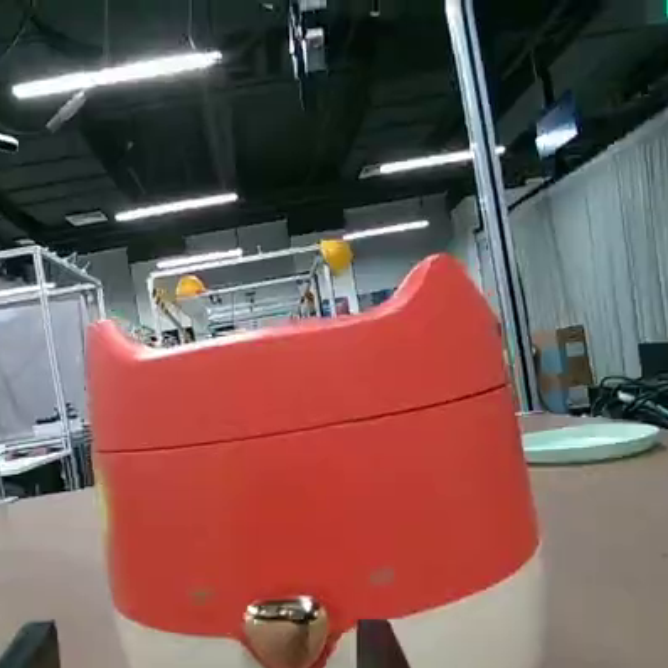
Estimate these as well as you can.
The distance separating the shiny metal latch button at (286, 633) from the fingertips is 4.2 centimeters.
